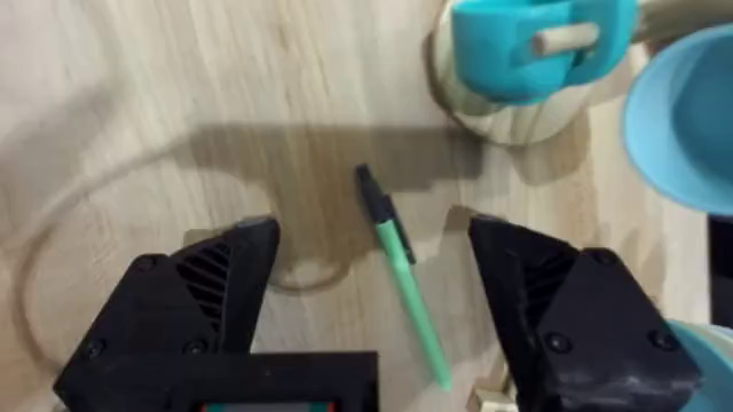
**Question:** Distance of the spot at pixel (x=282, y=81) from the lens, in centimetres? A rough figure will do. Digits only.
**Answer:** 21

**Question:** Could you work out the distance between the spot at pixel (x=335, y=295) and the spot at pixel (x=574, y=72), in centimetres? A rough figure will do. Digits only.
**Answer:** 16

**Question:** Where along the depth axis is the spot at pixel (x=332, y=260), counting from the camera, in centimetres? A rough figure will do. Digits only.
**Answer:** 23

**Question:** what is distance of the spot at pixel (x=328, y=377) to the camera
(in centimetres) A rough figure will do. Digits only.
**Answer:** 11

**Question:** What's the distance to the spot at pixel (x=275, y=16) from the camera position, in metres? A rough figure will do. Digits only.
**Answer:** 0.21

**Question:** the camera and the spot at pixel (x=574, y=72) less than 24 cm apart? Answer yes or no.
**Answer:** Yes

